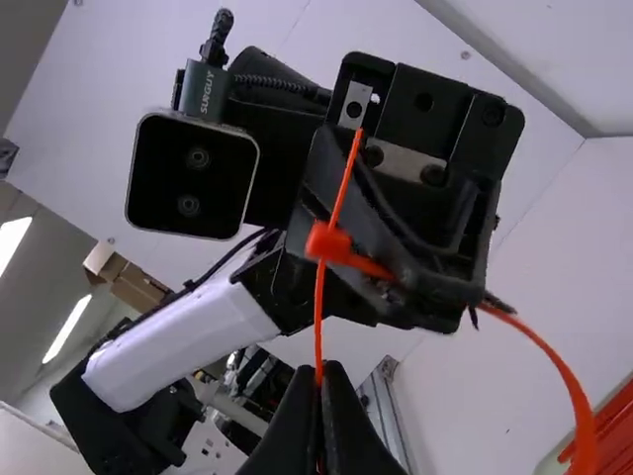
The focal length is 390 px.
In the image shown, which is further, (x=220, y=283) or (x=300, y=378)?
(x=220, y=283)

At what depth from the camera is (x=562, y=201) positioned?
0.730m

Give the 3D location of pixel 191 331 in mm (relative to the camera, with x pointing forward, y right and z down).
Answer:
(284, -93, 65)

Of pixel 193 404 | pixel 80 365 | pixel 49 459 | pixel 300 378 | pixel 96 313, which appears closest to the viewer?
pixel 300 378

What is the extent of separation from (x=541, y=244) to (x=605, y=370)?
0.297m

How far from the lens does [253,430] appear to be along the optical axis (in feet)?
4.004

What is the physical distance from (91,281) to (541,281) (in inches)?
130.07

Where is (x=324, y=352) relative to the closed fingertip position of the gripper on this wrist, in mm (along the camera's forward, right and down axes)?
(799, 16, 220)

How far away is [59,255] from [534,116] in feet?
12.204

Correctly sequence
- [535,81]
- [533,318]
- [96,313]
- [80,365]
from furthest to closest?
[96,313] → [535,81] → [533,318] → [80,365]

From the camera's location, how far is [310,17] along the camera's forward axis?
0.729 metres

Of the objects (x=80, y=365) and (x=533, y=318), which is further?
(x=533, y=318)

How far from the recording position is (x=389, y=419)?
28.91 inches

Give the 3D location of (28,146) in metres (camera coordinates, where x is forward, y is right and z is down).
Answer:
(0.803, -0.606, -0.199)

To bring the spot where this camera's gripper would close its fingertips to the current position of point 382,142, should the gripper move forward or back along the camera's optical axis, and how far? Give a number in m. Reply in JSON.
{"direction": "forward", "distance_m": 0.032}

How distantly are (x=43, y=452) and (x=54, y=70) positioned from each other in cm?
351.2

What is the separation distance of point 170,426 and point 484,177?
35.7cm

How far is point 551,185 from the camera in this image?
79.4 cm

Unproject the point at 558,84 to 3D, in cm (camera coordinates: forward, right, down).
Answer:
(72.5, 45.4, -29.7)

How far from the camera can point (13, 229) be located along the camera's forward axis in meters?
2.688

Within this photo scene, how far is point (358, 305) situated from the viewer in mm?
172

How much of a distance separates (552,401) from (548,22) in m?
0.560

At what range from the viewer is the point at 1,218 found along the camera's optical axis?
8.309 feet

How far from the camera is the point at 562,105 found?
766 mm

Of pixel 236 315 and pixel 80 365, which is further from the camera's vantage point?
pixel 80 365

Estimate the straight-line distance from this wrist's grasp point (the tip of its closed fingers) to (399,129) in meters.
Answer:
0.093

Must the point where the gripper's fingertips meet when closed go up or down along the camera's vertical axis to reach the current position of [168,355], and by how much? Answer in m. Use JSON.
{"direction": "down", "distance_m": 0.053}
